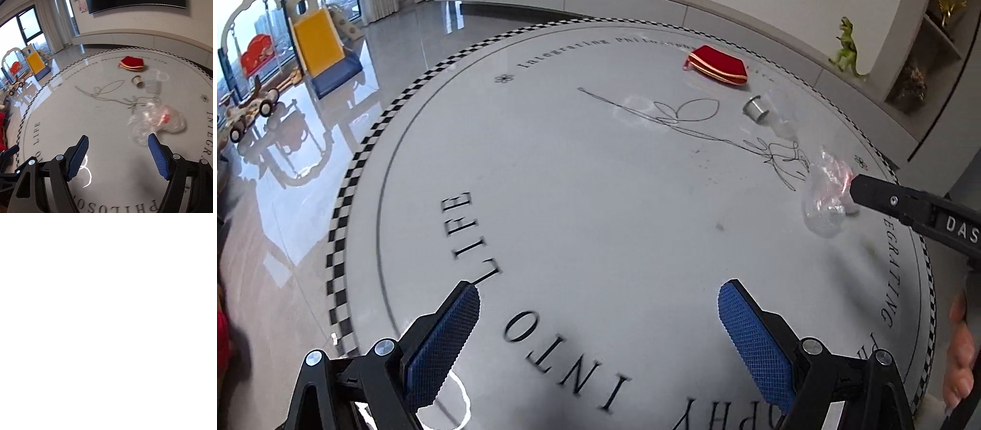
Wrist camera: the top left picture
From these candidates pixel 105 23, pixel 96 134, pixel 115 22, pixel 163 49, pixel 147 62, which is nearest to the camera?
pixel 96 134

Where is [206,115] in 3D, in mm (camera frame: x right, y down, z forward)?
(244, 21, 168)

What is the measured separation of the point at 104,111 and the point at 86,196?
0.19 m

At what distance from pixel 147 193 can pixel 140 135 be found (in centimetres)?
11.4

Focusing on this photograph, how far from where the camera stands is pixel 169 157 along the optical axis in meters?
0.07

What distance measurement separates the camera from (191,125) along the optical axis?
17.1 cm

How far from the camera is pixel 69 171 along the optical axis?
6.2 cm

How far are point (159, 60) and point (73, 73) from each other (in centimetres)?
36.7

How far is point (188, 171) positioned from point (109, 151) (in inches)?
6.03

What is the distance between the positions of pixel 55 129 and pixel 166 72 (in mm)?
390

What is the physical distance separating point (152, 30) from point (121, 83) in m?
1.30

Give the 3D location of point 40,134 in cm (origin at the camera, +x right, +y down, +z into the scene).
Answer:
(-19.7, 7.9, 25.6)

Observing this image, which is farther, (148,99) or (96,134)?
(148,99)

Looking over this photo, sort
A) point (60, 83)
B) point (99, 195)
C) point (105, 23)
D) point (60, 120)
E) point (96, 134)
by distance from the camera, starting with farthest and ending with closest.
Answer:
1. point (105, 23)
2. point (60, 83)
3. point (60, 120)
4. point (96, 134)
5. point (99, 195)

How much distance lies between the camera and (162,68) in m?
0.32

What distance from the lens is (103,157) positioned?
0.18 metres

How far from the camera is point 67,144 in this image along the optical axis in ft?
0.71

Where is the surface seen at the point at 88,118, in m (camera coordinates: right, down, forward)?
(-0.044, 0.028, 0.253)

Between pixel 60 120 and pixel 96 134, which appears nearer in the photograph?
pixel 96 134

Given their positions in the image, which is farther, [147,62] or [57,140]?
[147,62]

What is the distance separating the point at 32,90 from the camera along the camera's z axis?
150.2 cm

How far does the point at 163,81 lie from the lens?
0.28 m

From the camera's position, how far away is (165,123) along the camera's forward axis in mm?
163
